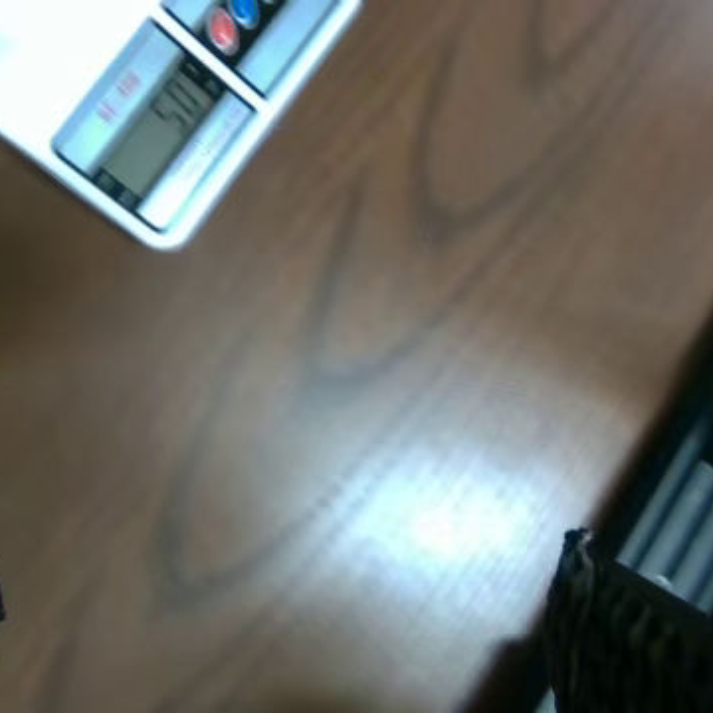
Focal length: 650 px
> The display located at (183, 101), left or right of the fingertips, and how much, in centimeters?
3.9 cm to the left
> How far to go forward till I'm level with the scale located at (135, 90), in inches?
Around 8.1 in
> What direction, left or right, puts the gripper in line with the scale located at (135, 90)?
Left
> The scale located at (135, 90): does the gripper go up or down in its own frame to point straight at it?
Up
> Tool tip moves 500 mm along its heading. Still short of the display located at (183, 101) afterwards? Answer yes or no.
No
